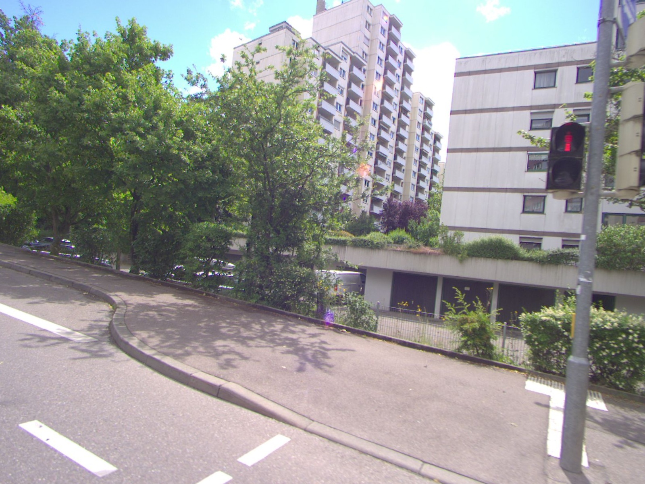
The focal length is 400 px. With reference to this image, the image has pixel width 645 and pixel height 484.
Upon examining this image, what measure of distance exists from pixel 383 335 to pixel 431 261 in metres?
7.40

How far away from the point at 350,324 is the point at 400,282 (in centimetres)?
1438

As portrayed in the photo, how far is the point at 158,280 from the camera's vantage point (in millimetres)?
11463

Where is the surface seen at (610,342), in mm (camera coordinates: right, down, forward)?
(4008, 1342, 5426)

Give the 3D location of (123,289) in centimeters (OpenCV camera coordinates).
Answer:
(-441, 102, 888)

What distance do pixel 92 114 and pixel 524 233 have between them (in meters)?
25.3

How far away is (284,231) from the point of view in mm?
9952

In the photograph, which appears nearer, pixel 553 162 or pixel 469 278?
pixel 553 162

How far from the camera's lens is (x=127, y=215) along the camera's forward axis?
41.8 feet

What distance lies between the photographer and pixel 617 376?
558cm

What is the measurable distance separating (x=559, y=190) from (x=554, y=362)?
12.8ft

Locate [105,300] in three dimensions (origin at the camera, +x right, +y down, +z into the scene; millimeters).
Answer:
(-4283, 1119, 7937)

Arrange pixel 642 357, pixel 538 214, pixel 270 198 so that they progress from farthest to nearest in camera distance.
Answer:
pixel 538 214, pixel 270 198, pixel 642 357

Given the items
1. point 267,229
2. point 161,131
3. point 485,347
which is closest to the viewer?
point 485,347

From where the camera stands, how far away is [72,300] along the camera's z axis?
299 inches

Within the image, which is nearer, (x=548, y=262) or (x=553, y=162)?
(x=553, y=162)

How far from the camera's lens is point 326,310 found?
8.54 metres

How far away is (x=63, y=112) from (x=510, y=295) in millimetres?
19213

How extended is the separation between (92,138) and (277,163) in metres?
4.99

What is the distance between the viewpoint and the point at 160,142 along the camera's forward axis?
1012 centimetres

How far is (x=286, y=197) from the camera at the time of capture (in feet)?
30.6

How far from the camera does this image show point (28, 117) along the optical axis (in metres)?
12.6
